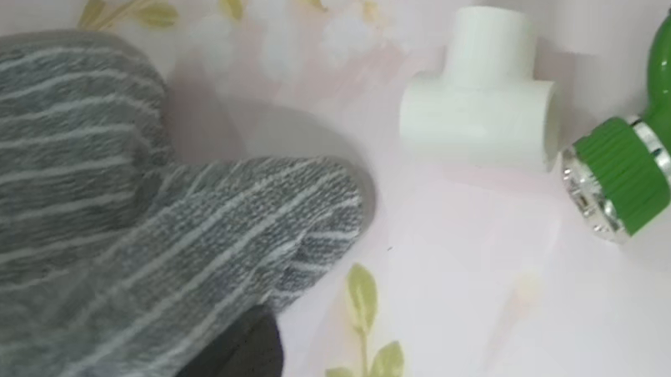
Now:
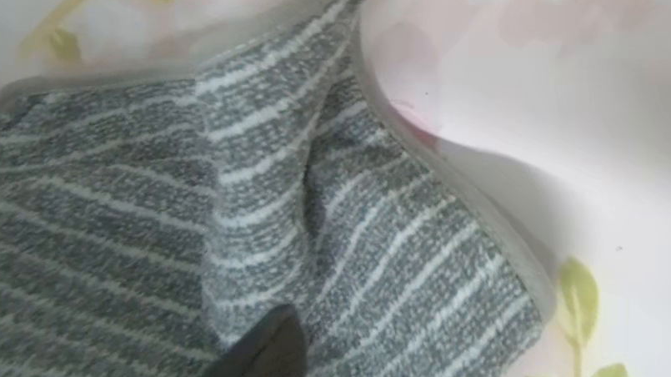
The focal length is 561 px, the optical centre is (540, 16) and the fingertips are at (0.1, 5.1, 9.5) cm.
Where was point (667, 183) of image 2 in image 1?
[423, 190]
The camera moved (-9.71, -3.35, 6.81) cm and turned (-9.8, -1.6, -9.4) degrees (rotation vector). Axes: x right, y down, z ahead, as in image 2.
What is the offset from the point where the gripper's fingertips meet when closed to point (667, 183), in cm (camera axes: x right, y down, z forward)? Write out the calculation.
Match in image 1: (423, 190)
Lens distortion: small
With the camera's turn undone = (423, 190) rotated by (9.8, 1.6, 9.4) degrees = (425, 70)
Shift in x = 425 - 667 = -242 px
Pixels from centre = 425 - 540 = -115 px
Depth = (focal length * move right - pixels from centre * move ahead) / shift = (561 * (-9.71) - (-115) * 6.81) / (-242) = (-5447.31 - (-783.15)) / (-242) = -4664.16 / (-242) = 19.3 cm
Right of the camera: about 4.4 cm
Down from the camera: about 5.4 cm
Offset = (right, down, depth) - fingertips = (4.4, 5.4, 19.3) - (0.1, 5.1, 9.5) = (4.3, 0.3, 9.8) cm
Between the fingers? no
